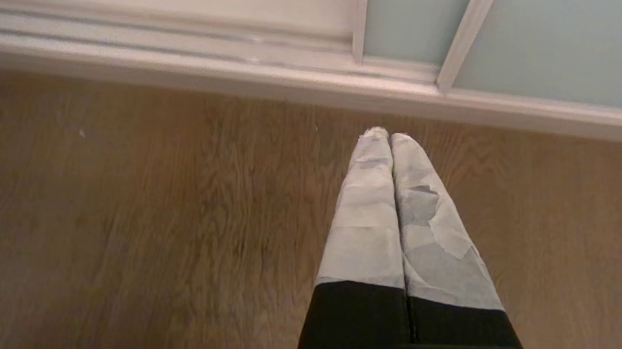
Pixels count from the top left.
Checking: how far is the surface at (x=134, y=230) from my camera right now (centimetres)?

Somewhere near 74.3 cm.

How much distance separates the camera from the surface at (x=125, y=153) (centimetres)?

The surface at (x=125, y=153) sits about 78.9 cm away.

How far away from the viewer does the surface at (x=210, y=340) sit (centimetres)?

The camera is 68.0 cm from the surface at (x=210, y=340).

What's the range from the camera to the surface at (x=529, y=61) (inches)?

About 23.2 in from the camera.

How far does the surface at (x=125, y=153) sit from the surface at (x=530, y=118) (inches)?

Looks like 29.4 in.

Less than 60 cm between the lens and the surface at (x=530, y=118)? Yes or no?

no

